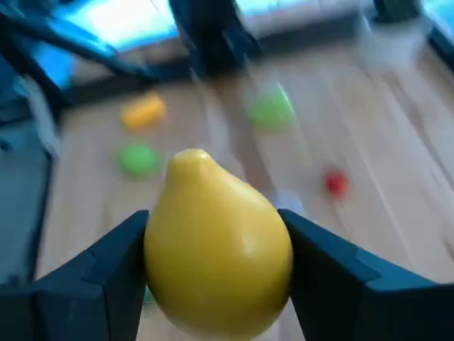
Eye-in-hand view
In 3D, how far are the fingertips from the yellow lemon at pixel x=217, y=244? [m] 0.032 m.
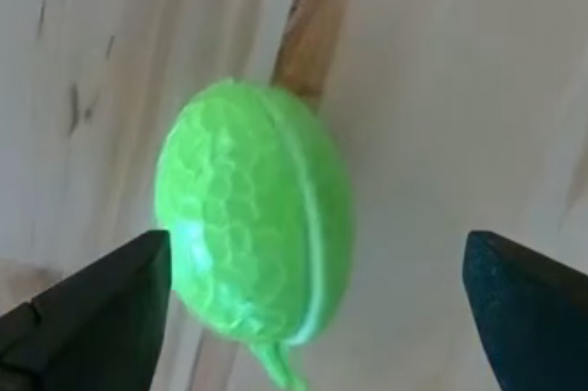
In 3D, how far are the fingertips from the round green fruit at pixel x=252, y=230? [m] 0.024 m.
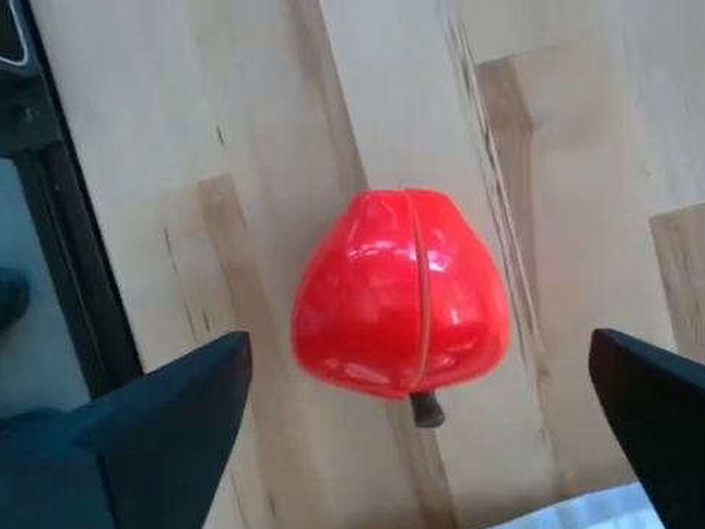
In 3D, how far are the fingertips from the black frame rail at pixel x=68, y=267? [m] 0.136 m.
